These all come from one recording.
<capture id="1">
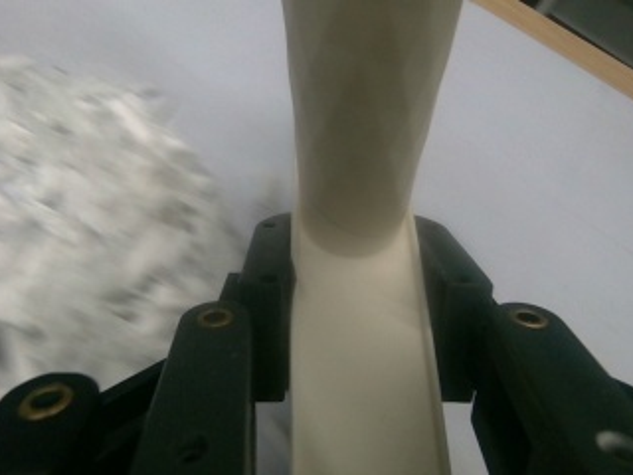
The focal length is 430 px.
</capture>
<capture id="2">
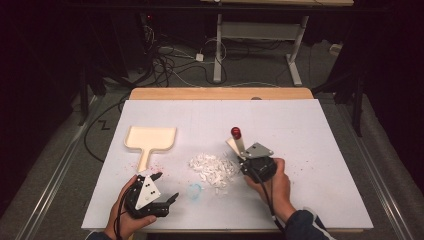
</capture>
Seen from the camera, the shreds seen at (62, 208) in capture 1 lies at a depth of 15.7 centimeters.
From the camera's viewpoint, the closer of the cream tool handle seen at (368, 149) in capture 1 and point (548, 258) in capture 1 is the cream tool handle seen at (368, 149) in capture 1.
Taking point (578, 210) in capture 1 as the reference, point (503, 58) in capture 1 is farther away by 6.4 centimeters.
